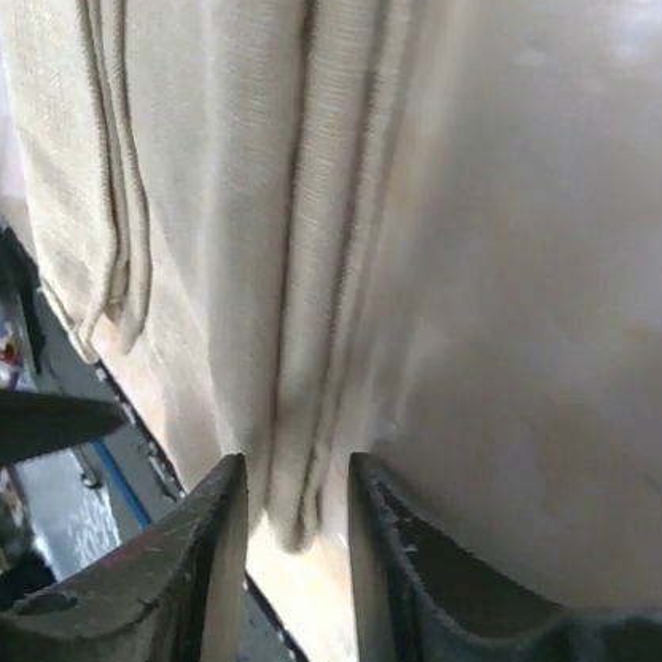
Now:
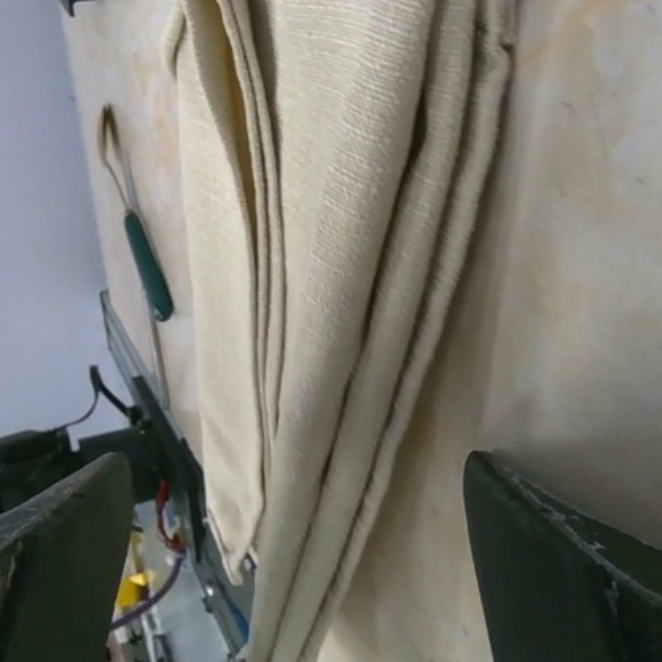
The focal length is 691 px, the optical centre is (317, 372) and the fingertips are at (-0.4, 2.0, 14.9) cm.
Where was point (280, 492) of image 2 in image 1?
[141, 223]
